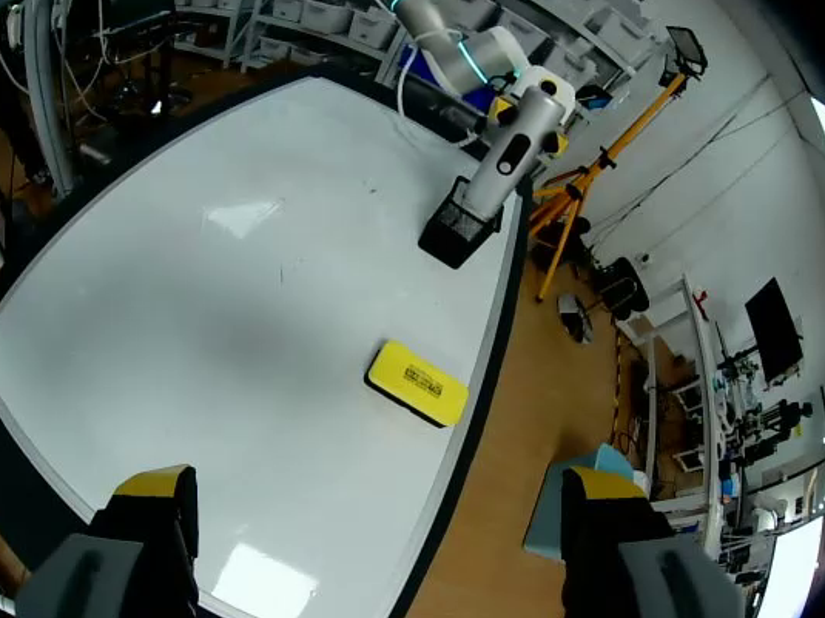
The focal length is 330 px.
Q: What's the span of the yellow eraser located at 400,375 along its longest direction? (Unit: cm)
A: 11.0
